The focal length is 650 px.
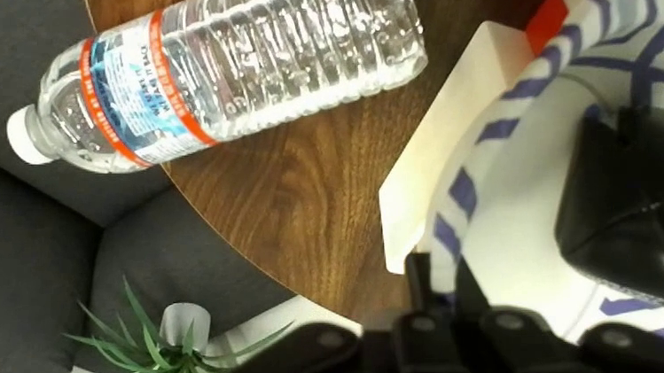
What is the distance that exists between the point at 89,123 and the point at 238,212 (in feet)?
0.483

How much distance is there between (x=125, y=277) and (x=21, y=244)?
0.593 feet

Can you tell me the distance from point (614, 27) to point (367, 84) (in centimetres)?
13.4

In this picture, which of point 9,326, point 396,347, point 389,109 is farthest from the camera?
point 9,326

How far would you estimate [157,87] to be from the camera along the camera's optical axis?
27.8cm

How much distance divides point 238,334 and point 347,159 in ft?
3.037

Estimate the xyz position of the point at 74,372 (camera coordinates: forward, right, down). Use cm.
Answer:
(117.9, -47.7, 34.5)

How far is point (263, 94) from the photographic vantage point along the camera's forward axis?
0.281m

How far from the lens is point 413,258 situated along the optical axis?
161mm

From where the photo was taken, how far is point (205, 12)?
0.273 metres

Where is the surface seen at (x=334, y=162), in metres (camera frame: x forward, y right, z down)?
(0.394, 0.001, -0.014)

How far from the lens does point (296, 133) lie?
37.4cm

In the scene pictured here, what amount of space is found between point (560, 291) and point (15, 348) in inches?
41.38

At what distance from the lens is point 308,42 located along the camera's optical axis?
0.268 m

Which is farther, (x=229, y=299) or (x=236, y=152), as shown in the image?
(x=229, y=299)

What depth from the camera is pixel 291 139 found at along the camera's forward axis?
1.240 ft

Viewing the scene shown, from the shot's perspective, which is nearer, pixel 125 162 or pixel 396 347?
pixel 396 347

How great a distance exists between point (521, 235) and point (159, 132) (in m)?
0.169

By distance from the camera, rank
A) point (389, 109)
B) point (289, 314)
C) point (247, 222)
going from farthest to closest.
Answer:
point (289, 314) → point (247, 222) → point (389, 109)

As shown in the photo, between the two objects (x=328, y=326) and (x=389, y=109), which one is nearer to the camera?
(x=328, y=326)

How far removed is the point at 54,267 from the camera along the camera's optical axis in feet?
3.575

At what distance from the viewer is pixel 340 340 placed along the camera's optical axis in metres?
0.119

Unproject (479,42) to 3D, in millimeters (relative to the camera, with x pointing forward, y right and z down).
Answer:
(324, 72, -70)
